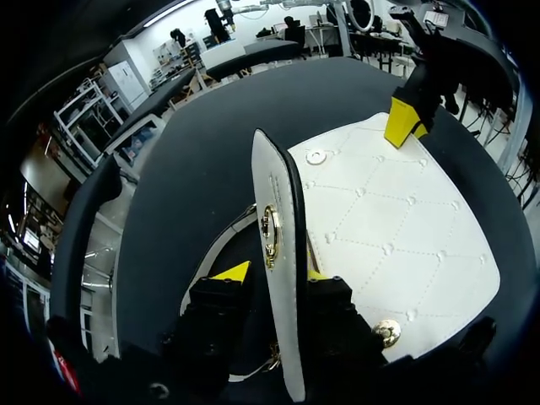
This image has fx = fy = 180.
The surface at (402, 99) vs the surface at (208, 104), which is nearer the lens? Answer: surface at (402, 99)
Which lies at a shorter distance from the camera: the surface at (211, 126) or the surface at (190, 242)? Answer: surface at (190, 242)
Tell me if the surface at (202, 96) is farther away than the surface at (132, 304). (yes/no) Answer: Yes.
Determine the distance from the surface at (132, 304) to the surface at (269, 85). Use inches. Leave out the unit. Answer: 21.9
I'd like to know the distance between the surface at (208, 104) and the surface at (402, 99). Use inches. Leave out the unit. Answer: 20.0
